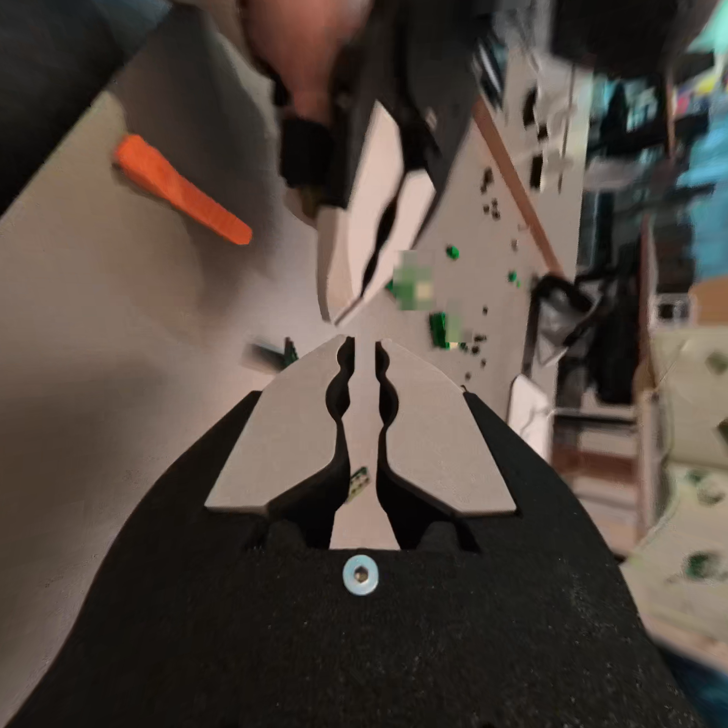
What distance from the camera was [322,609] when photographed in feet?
0.149

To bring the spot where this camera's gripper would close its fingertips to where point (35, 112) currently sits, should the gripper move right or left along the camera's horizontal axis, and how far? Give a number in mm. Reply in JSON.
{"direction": "left", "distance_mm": 209}

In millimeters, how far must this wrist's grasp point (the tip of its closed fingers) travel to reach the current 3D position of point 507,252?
462

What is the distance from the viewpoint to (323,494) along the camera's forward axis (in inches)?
2.70

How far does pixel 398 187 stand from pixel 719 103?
255.81 inches

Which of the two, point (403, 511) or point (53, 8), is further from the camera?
point (53, 8)

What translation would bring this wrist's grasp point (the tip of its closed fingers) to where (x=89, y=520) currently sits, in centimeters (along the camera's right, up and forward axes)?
(-13.4, -8.6, 0.5)

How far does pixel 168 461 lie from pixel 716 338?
1.996ft

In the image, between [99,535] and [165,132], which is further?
[165,132]

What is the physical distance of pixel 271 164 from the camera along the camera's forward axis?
0.218 m

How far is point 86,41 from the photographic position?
204mm

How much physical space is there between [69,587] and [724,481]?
1.860ft

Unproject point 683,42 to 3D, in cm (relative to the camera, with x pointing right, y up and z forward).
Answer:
(9.5, 9.6, 9.1)

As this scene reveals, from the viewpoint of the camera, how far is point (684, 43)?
0.300ft

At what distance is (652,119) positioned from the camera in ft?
7.753

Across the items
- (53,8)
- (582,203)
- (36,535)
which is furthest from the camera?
(582,203)

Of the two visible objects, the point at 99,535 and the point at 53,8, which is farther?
the point at 53,8

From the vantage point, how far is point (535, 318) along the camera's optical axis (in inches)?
22.89

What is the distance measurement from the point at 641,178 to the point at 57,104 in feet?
20.253

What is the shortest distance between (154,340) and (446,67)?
194 millimetres

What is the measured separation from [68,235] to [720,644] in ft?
2.261

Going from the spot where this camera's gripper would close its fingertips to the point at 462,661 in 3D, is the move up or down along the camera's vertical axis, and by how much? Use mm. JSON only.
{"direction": "down", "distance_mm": 50}

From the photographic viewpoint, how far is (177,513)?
61 mm

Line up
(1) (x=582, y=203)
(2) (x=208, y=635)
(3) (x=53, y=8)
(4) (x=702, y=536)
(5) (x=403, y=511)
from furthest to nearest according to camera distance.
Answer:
(1) (x=582, y=203) > (4) (x=702, y=536) > (3) (x=53, y=8) > (5) (x=403, y=511) > (2) (x=208, y=635)

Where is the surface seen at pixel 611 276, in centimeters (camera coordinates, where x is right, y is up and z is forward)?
(165.5, 58.7, 204.3)

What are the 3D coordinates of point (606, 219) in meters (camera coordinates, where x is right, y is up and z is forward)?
(3.291, 1.961, 4.152)

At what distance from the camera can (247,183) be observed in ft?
0.676
